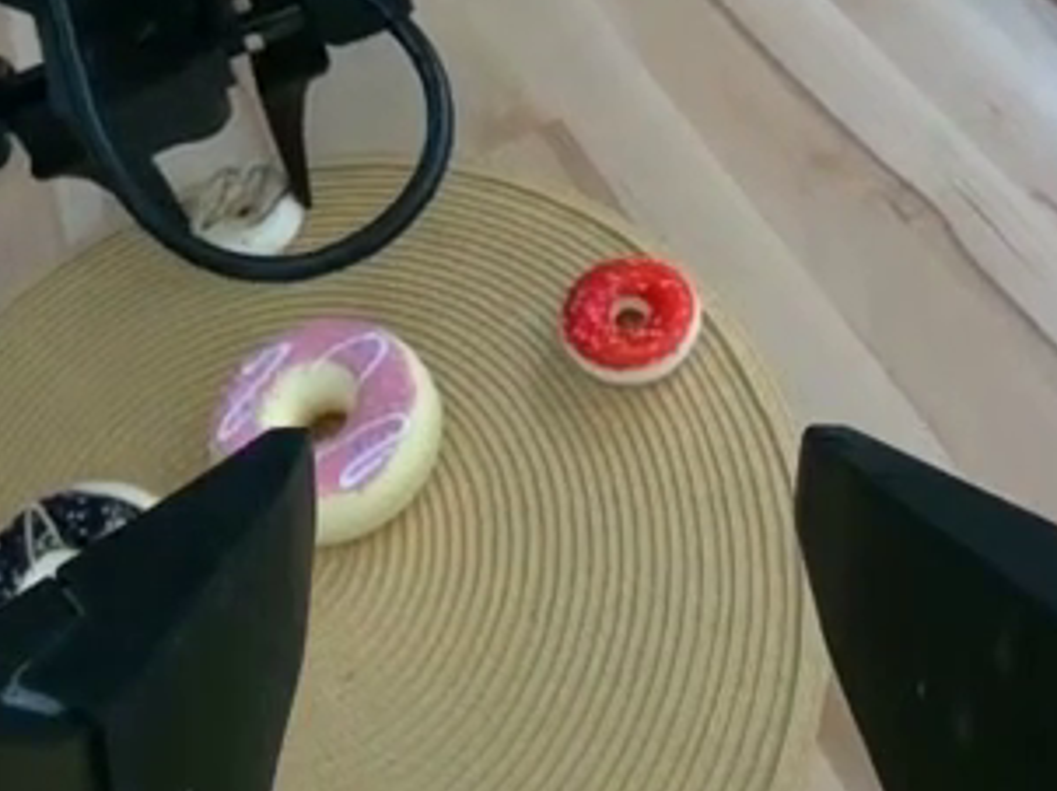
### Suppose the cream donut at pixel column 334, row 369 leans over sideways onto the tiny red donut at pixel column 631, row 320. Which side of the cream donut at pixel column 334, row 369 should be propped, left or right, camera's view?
right

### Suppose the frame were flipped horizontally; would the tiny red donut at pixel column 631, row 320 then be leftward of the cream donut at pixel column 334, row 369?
yes

